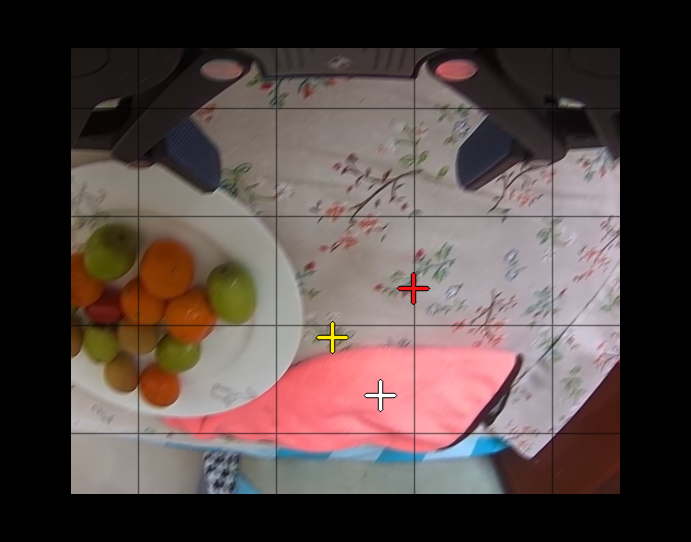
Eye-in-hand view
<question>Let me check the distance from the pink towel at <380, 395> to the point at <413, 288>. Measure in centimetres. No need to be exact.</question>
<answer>9 cm</answer>
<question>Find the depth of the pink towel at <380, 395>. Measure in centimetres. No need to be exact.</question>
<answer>29 cm</answer>
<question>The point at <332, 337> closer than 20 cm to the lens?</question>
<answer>No</answer>
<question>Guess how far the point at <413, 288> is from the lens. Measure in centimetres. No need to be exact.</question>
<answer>27 cm</answer>
